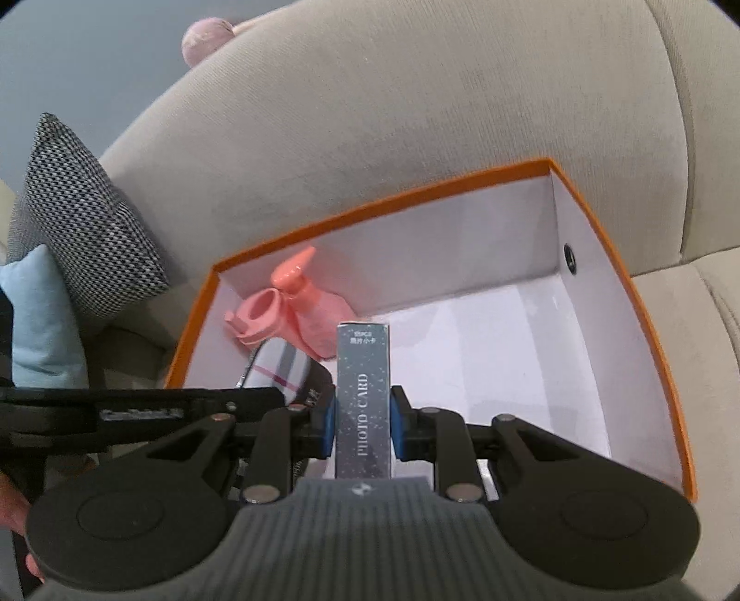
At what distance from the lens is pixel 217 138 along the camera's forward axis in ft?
0.79

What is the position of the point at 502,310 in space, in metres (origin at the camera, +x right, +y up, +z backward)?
(0.105, 0.002, -0.259)

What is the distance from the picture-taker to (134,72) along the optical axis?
325 mm

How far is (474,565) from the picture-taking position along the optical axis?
40 millimetres

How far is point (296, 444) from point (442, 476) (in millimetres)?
42

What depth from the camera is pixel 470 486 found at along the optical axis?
0.198 feet

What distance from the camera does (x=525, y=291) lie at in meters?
0.26

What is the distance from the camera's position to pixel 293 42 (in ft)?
0.62

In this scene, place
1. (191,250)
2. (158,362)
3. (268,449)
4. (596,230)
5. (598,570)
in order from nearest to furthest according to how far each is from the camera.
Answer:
(598,570), (268,449), (596,230), (191,250), (158,362)

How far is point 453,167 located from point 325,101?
0.10 meters

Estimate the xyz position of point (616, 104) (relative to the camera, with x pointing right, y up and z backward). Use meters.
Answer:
(0.162, 0.137, -0.151)

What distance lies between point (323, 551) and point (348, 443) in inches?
2.71

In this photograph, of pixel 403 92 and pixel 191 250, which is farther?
pixel 191 250

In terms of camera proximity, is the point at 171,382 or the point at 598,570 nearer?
the point at 598,570

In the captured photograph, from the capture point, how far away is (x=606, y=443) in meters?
0.18

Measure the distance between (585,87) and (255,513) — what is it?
0.26 m

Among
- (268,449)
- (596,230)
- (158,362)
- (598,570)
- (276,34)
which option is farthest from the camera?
(158,362)

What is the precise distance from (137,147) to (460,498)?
1.251 feet

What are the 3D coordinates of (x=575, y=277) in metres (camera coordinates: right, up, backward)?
(0.139, 0.025, -0.202)

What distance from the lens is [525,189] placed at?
0.663ft

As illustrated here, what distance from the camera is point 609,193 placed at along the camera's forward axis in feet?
0.62

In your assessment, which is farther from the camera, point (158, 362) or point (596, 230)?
point (158, 362)

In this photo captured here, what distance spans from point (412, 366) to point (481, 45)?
23.9 cm
